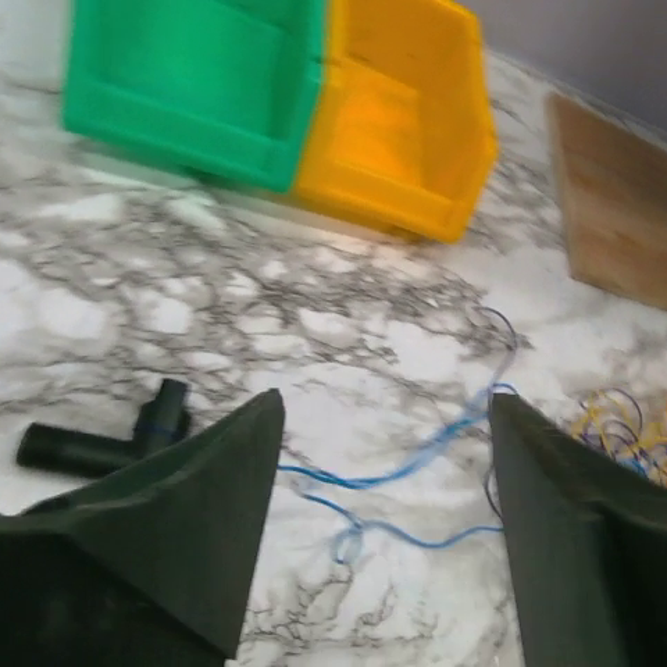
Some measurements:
Question: Teleop check — nudging the hand 20 cm forward, would it still be short of the wooden board seen at [630, 249]?
Answer: Yes

Question: Let me know the depth of the yellow bin seen at [402, 139]. I need it in centimeters. Leave out the unit.
Answer: 42.9

Question: what's the side-to-side gap from the fingers to the wooden board seen at [630, 249]
I need it in centimeters. Leave out the unit. Count right as positive.
Answer: 21.3

